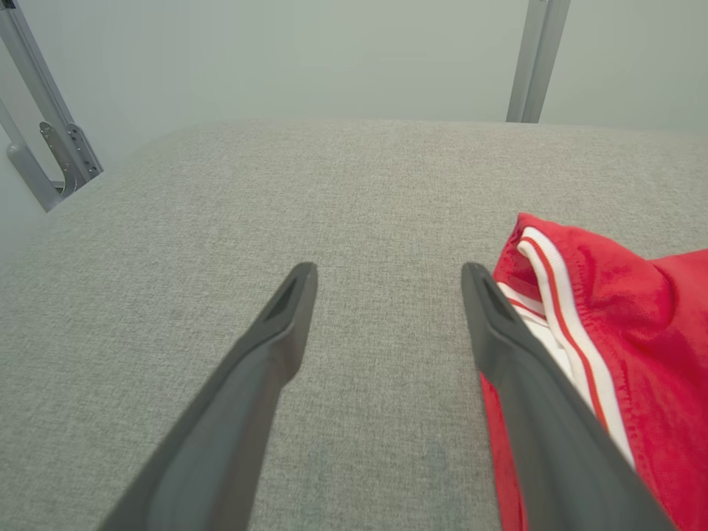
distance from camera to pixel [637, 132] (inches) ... 14
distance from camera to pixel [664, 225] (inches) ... 9
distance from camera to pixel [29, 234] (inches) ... 12
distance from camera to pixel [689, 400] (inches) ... 5
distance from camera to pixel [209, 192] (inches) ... 12
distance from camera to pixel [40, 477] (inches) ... 6
